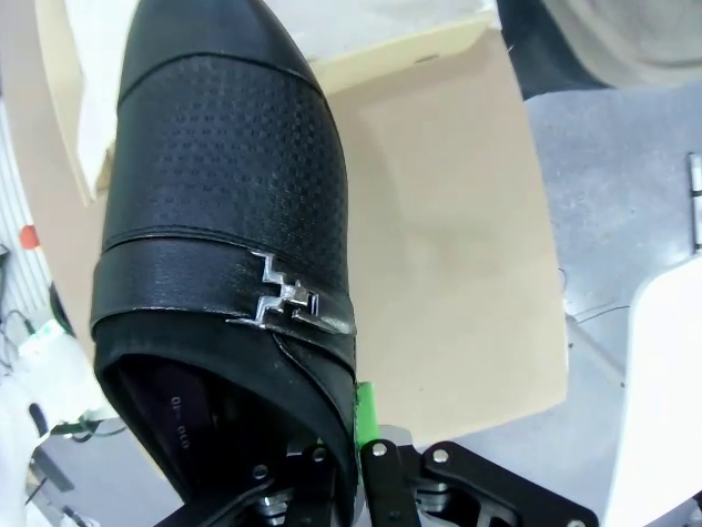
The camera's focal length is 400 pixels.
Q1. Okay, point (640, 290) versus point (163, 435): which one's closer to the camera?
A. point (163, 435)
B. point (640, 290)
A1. A.

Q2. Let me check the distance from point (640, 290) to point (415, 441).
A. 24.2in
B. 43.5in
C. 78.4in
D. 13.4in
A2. D.

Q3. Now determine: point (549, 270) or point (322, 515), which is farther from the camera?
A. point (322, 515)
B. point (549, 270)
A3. B.

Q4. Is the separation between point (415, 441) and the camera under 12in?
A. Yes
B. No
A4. B.

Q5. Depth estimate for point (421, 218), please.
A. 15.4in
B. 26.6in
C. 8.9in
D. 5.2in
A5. A.

